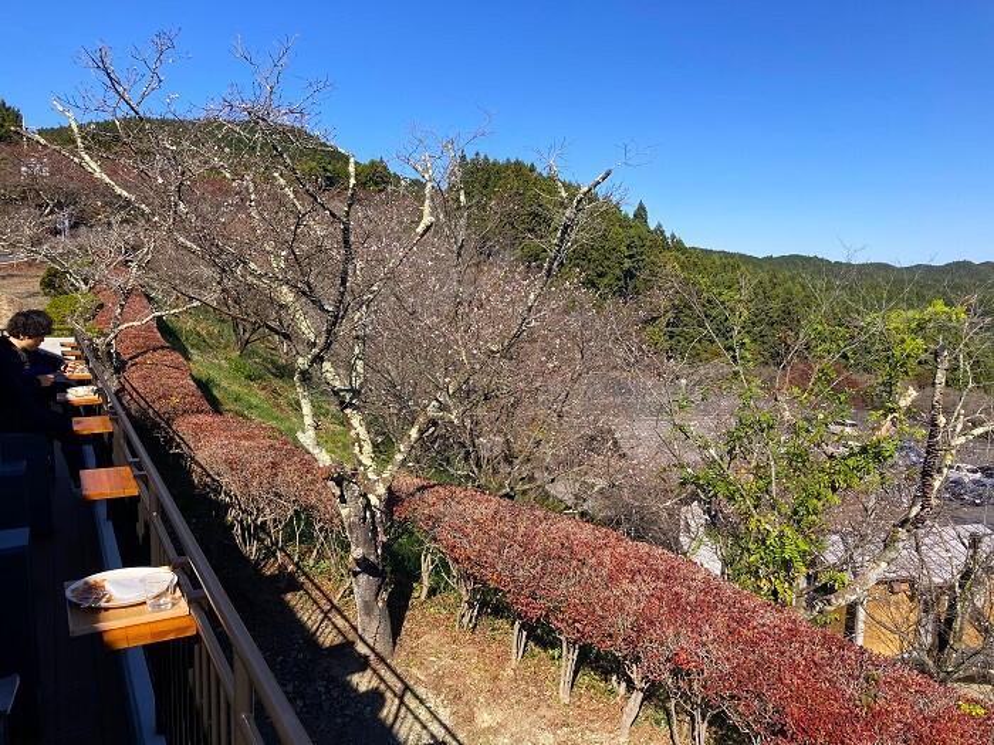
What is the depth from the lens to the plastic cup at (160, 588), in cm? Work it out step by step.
Opposite edges: (160, 567), (160, 610)
Real size across the view ≈ 13.9 cm
Size in the image = 610 - 567 = 43 px
Focal length ≈ 640 px
Depth = focal length * real size / size in the image = 640 * 13.9 / 43 = 206.9 cm
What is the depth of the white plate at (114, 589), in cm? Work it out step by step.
Opposite edges: (65, 594), (177, 580)
Real size across the view ≈ 36.7 cm
Size in the image = sqrt((177 - 65)^2 + (594 - 580)^2) = 113 px
Depth = focal length * real size / size in the image = 640 * 36.7 / 113 = 207.9 cm
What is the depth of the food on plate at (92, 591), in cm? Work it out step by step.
Opposite edges: (68, 594), (109, 594)
Real size across the view ≈ 12.9 cm
Size in the image = 109 - 68 = 41 px
Depth = focal length * real size / size in the image = 640 * 12.9 / 41 = 201.4 cm
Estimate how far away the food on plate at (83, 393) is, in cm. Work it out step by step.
Opposite edges: (66, 393), (96, 389)
Real size across the view ≈ 26.2 cm
Size in the image = sqrt((96 - 66)^2 + (393 - 389)^2) = 30 px
Depth = focal length * real size / size in the image = 640 * 26.2 / 30 = 558.9 cm
